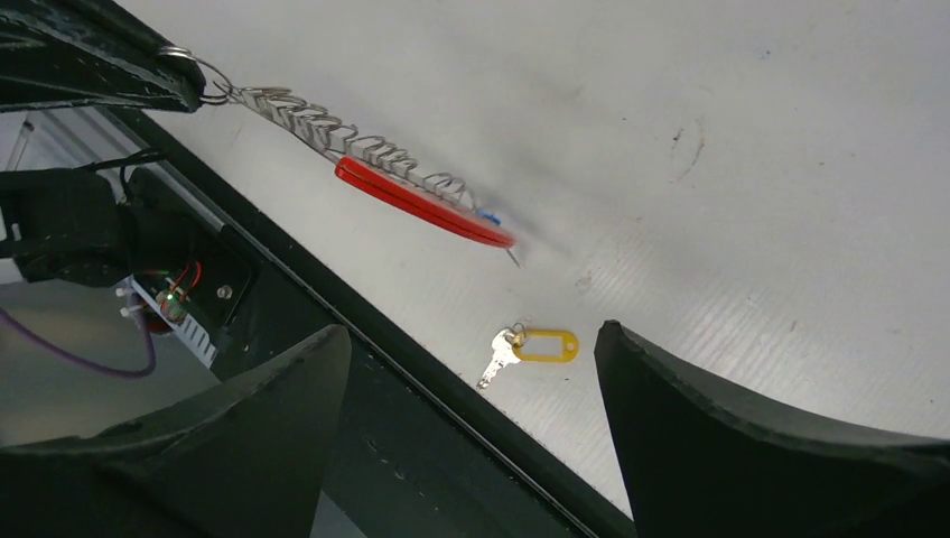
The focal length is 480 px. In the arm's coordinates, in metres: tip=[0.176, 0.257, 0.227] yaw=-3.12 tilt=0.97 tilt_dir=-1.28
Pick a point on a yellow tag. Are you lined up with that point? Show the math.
Yellow tag: at (568, 341)
Spot straight below the gripper: (581, 308)
Gap right in the picture: about -0.009 m
Gap up in the picture: about -0.023 m
Picture right, in the arm's axes = (cos(yaw), sin(yaw)) = (cos(-3.12), sin(-3.12)) = (-1.000, -0.022)
Picture up, in the arm's axes = (-sin(yaw), cos(yaw)) = (0.022, -1.000)
Move = gap right * picture right + gap up * picture up = -0.009 * (-1.000, -0.022) + (-0.023) * (0.022, -1.000) = (0.008, 0.023) m
Target = tip + move = (0.176, 0.257) + (0.008, 0.023) = (0.184, 0.280) m
Length of the move = sqrt(0.008^2 + 0.023^2) = 0.024 m
Lined up (within 0.02 m)? 0.024 >= 0.02, so no
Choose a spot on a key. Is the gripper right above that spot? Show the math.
Key: at (503, 352)
Spot straight below the gripper: (581, 308)
Gap right in the picture: about -0.059 m
Gap up in the picture: about -0.033 m
Picture right, in the arm's axes = (cos(yaw), sin(yaw)) = (cos(-3.12), sin(-3.12)) = (-1.000, -0.022)
Picture up, in the arm's axes = (-sin(yaw), cos(yaw)) = (0.022, -1.000)
Move = gap right * picture right + gap up * picture up = -0.059 * (-1.000, -0.022) + (-0.033) * (0.022, -1.000) = (0.058, 0.034) m
Target = tip + move = (0.176, 0.257) + (0.058, 0.034) = (0.234, 0.291) m
Length of the move = sqrt(0.058^2 + 0.034^2) = 0.067 m
Lined up (within 0.02 m)? 0.067 >= 0.02, so no
